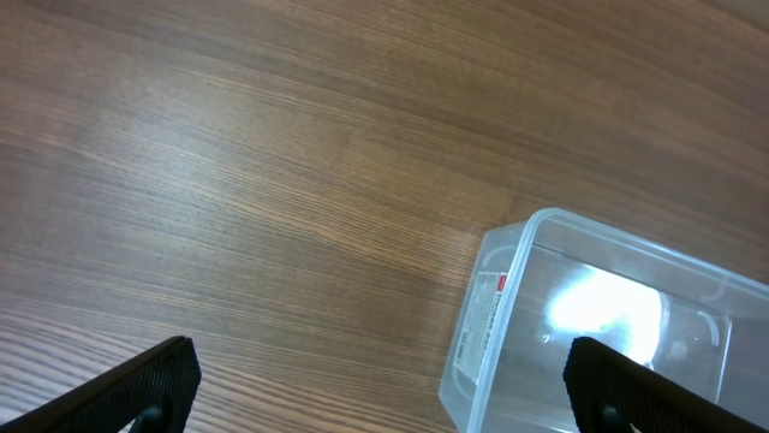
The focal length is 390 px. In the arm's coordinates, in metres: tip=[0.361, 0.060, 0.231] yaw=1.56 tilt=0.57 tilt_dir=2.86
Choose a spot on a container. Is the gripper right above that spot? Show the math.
Container: at (572, 280)
Going straight down, the gripper lands at: (336, 282)
Gap right in the image ≈ 0.228 m
Gap up in the image ≈ 0.001 m
Image right, in the arm's axes = (cos(yaw), sin(yaw)) = (cos(1.56), sin(1.56)) = (0.011, 1.000)
Image up, in the arm's axes = (-sin(yaw), cos(yaw)) = (-1.000, 0.011)
Move = gap right · image right + gap up · image up = 0.228 · (0.011, 1.000) + 0.001 · (-1.000, 0.011) = (0.002, 0.228) m
Target = tip + move = (0.361, 0.060) + (0.002, 0.228) = (0.363, 0.288) m
Distance to move = √(0.002² + 0.228²) = 0.228 m
Lined up (within 0.02 m)? 0.228 ≥ 0.02, so no
